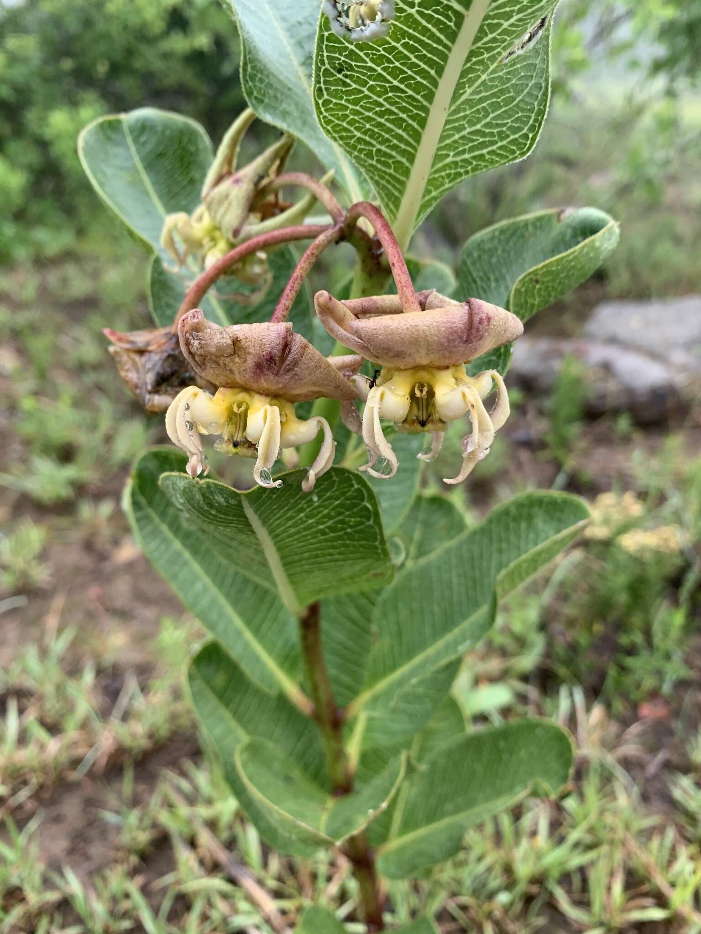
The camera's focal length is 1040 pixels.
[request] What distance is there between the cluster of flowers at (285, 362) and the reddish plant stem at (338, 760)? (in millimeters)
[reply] 175 mm
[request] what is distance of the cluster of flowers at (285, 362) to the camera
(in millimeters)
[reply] 222 mm
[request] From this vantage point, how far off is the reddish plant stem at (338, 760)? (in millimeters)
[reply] 349 mm
